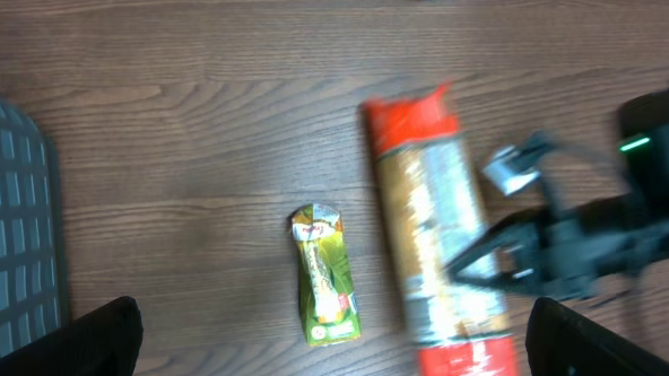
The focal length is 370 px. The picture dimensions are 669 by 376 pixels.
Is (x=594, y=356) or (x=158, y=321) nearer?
(x=594, y=356)

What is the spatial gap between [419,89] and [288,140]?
0.538ft

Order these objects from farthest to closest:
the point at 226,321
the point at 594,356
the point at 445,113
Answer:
the point at 226,321 > the point at 445,113 > the point at 594,356

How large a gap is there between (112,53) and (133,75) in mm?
31

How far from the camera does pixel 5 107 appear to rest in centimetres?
28.4

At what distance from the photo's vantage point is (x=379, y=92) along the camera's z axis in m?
0.421

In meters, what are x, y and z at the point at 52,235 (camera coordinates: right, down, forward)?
(-0.264, 0.044, 0.335)

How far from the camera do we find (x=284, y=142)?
402 mm

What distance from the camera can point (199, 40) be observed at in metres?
0.392

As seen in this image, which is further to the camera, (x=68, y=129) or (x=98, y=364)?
(x=68, y=129)

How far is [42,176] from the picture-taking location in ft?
1.056

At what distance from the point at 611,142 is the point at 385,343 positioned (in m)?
0.378

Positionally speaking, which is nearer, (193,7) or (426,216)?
(426,216)

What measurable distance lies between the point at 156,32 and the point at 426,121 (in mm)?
298

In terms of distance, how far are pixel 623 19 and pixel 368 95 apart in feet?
1.167

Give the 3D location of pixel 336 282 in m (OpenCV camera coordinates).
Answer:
(0.001, 0.092, 0.358)

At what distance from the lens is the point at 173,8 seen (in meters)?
0.389

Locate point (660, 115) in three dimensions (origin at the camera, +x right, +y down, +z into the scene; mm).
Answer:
(223, -49, 252)

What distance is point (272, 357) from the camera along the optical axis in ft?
1.290

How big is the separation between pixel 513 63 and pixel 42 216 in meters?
0.524

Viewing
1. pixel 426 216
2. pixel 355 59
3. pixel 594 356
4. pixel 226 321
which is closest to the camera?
pixel 594 356

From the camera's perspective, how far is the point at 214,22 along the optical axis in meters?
0.395

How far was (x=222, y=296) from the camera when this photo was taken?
0.387m
